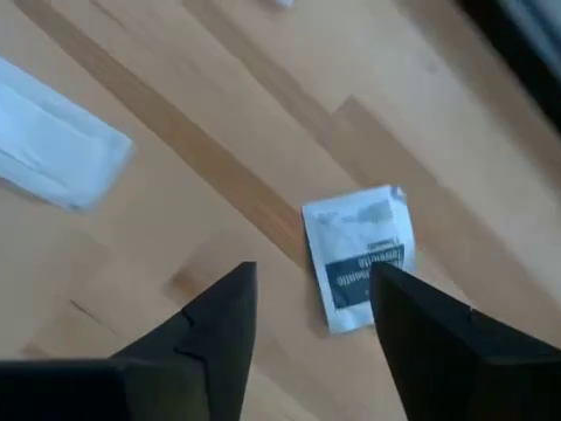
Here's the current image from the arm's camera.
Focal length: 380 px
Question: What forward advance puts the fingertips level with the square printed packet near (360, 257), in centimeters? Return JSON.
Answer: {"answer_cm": 5.7}

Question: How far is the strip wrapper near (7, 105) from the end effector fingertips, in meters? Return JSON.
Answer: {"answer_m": 0.124}

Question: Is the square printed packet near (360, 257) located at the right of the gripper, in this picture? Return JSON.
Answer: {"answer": true}

